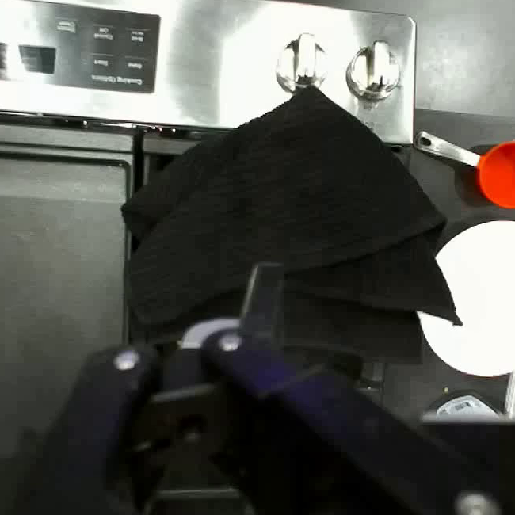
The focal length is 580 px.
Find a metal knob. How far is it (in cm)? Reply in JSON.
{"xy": [375, 72], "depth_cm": 54.9}
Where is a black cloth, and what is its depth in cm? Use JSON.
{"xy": [290, 192], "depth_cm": 50.9}
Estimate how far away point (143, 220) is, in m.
0.52
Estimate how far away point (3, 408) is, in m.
0.54
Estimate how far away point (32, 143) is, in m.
0.51
